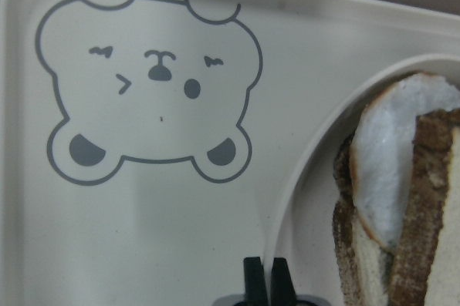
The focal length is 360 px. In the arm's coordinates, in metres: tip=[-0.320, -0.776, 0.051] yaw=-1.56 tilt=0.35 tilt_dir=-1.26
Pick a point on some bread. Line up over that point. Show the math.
Bread: at (435, 278)
Spot straight below the gripper: (231, 253)
Gap right in the image: about 0.071 m
Gap up in the image: about 0.000 m
Image right, in the arm's axes = (cos(yaw), sin(yaw)) = (cos(-1.56), sin(-1.56)) = (0.011, -1.000)
Image up, in the arm's axes = (-sin(yaw), cos(yaw)) = (1.000, 0.011)
Move = gap right * image right + gap up * image up = 0.071 * (0.011, -1.000) + 0.000 * (1.000, 0.011) = (0.001, -0.071) m
Goal = tip + move = (-0.320, -0.776) + (0.001, -0.071) = (-0.319, -0.847) m
Length of the move = sqrt(0.001^2 + (-0.071)^2) = 0.071 m
Lined up to begin with (within 0.02 m)? 0.071 >= 0.02, so no
